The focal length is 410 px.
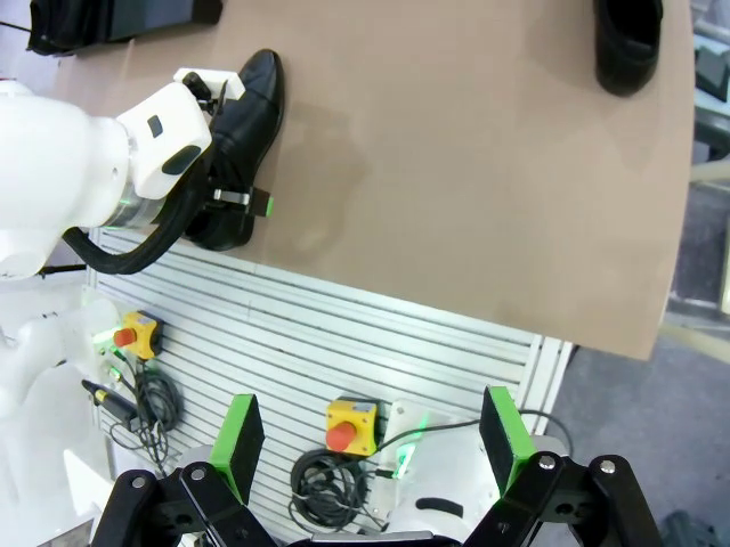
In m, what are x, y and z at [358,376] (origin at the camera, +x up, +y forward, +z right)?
(-0.156, 0.667, -0.013)

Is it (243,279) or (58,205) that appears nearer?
(58,205)

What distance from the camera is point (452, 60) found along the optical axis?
434 millimetres

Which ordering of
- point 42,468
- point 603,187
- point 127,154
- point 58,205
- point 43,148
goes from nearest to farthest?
point 43,148 → point 58,205 → point 127,154 → point 603,187 → point 42,468

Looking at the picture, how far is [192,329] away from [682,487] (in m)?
1.731

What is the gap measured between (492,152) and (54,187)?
1.375 ft

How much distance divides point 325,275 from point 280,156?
16.8 centimetres

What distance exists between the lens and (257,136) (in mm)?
482

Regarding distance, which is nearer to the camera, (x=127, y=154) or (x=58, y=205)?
(x=58, y=205)

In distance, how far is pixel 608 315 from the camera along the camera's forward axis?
16.17 inches

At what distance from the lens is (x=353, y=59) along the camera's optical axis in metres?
0.472

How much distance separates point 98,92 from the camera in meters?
0.639

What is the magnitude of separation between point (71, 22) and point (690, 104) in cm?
95.0

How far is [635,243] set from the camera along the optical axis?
1.286 ft

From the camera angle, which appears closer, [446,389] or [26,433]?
[446,389]

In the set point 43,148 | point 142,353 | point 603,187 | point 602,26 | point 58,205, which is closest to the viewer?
point 43,148

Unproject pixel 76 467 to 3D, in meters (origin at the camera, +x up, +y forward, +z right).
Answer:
(-0.519, 0.866, -0.804)

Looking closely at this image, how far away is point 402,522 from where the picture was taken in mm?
411

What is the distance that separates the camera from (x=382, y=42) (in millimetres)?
457

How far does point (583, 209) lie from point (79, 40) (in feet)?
2.817

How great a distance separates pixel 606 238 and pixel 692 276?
3.512 ft

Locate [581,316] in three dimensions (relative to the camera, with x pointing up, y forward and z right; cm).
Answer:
(-3.9, 42.2, 24.0)

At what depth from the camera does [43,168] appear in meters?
0.200
